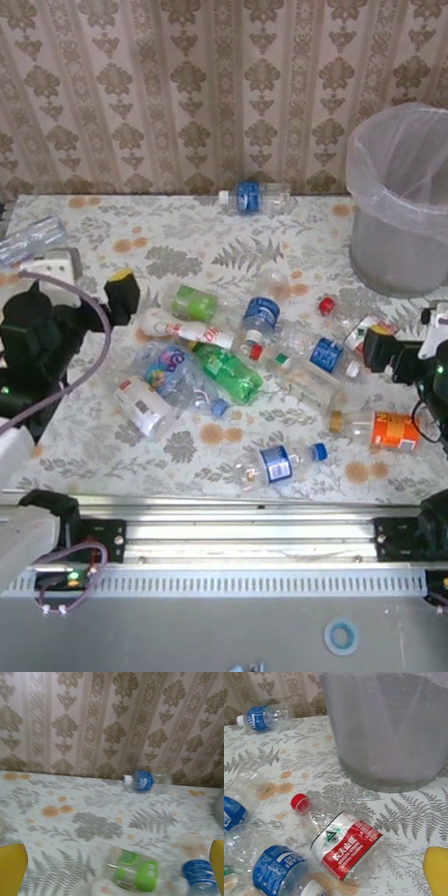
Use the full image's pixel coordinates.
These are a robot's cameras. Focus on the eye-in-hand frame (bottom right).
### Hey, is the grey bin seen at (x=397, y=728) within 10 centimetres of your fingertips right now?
No

